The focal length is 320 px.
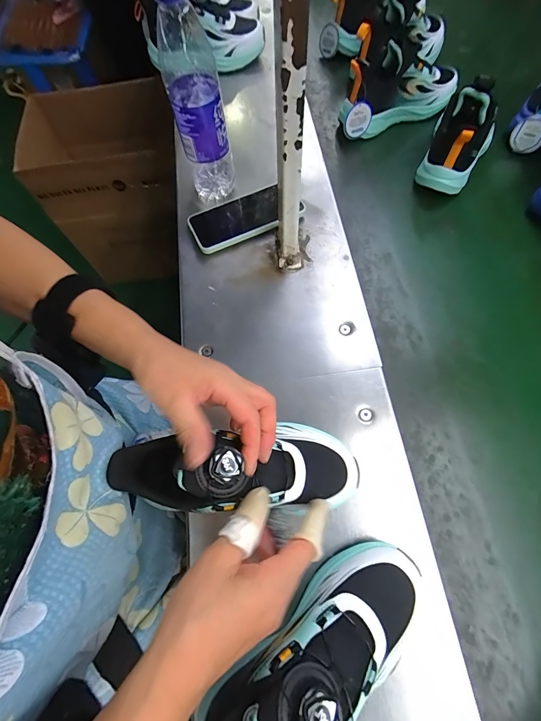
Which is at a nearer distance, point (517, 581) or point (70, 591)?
point (70, 591)

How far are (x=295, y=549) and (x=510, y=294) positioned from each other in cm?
42.2

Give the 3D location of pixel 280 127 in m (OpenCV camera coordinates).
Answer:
(0.009, -0.209, 0.291)

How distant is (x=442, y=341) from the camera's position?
41.5cm

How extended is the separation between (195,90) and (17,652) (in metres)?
0.533

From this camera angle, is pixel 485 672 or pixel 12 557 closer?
pixel 12 557

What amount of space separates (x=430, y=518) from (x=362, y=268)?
1.059ft

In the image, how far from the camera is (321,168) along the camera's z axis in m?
0.504

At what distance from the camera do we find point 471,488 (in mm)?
349

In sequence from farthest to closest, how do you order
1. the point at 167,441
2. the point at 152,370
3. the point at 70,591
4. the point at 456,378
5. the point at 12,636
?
the point at 456,378 > the point at 167,441 > the point at 152,370 > the point at 70,591 > the point at 12,636

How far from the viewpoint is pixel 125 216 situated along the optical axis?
0.962 m

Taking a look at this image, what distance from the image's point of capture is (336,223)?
46.6cm

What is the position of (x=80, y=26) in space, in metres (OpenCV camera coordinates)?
(-0.557, -0.978, 0.949)

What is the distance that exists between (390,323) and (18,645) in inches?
16.95

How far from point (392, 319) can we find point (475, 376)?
120mm

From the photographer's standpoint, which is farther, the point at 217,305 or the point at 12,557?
the point at 217,305

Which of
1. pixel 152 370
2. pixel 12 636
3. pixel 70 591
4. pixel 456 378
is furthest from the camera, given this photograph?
pixel 456 378

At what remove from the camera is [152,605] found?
1.027 ft

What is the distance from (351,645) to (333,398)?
8.58 inches

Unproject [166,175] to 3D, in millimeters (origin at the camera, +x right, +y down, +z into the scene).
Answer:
(-295, -522, 915)

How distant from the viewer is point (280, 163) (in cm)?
32.3

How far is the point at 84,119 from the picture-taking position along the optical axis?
38.94 inches

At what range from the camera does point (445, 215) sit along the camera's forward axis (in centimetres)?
48.2
